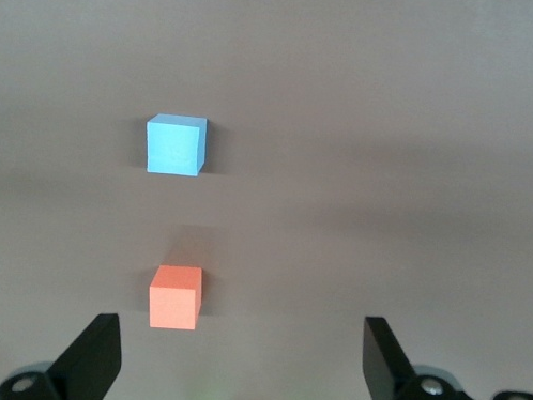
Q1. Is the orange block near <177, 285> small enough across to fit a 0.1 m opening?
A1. Yes

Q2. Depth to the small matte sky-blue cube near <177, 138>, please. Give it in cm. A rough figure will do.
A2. 48 cm

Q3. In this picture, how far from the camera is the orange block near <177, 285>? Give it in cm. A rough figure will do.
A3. 56 cm

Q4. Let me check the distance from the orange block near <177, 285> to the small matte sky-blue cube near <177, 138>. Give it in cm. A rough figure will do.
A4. 21 cm

